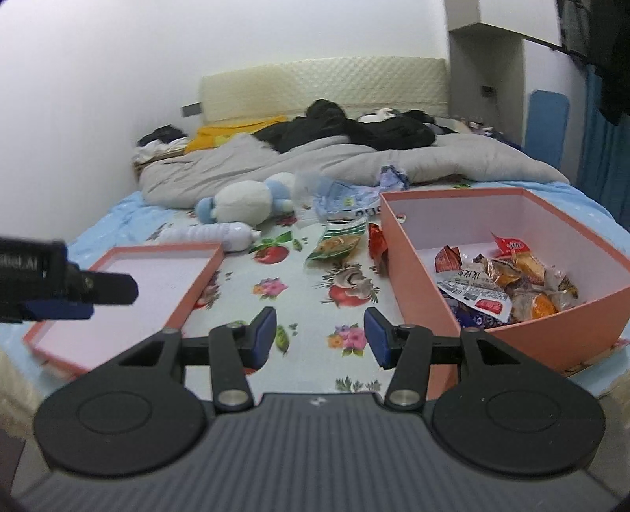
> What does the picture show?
A robot gripper faces a low table with a floral cover, holding snack packets, an open box, a lid, a bottle and a plush toy, with a messy bed behind.
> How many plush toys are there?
Just one.
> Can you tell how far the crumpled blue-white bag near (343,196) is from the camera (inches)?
The crumpled blue-white bag near (343,196) appears at a camera distance of 28.5 in.
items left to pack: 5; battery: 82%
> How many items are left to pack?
There are 5 items left to pack.
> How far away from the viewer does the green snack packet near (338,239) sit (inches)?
The z-distance from the camera to the green snack packet near (338,239) is 21.7 in.
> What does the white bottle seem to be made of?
It looks like it's made of plastic.
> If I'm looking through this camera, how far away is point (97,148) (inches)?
Seen from the camera, point (97,148) lies at a depth of 53.4 in.
